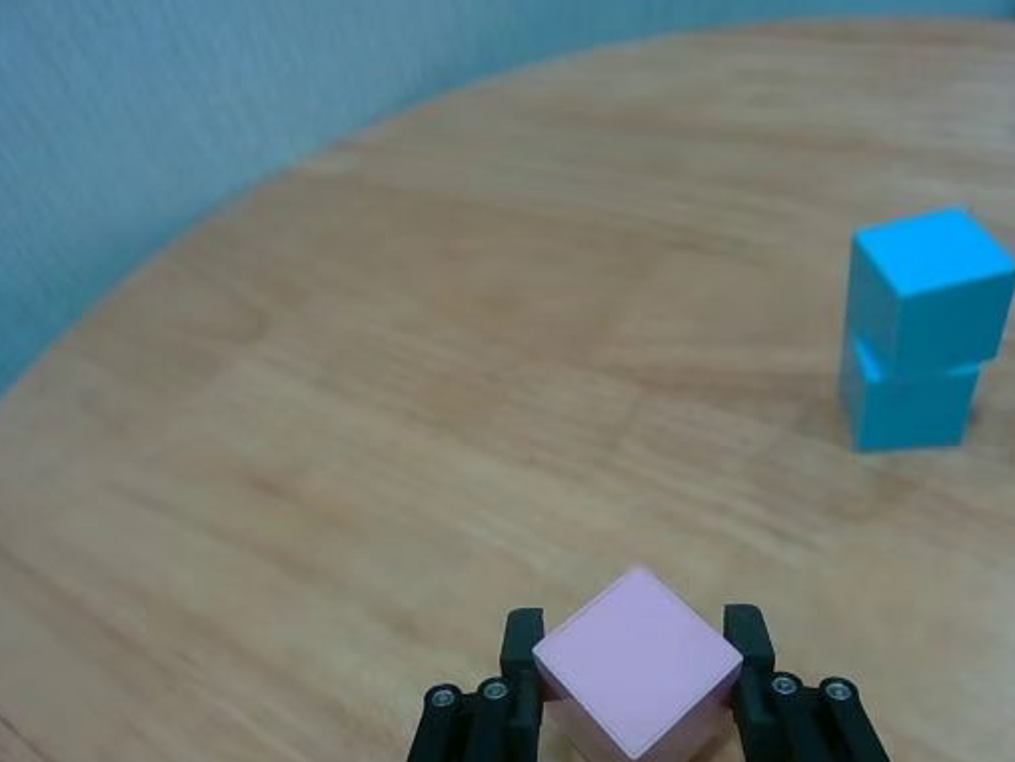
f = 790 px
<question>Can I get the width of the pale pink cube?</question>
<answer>36 mm</answer>
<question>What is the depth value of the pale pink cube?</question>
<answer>154 mm</answer>
